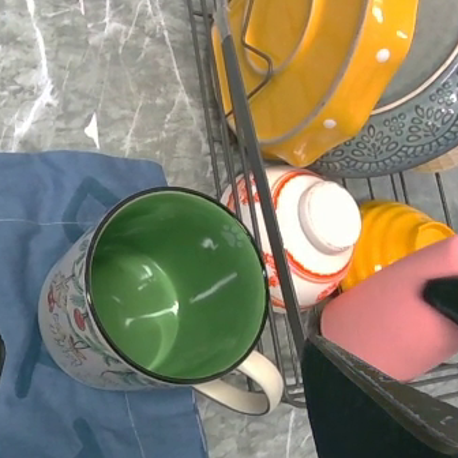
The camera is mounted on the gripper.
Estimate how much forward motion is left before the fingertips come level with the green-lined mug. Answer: 14.1 cm
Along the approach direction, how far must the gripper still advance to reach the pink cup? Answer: 12.1 cm
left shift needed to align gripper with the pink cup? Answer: no
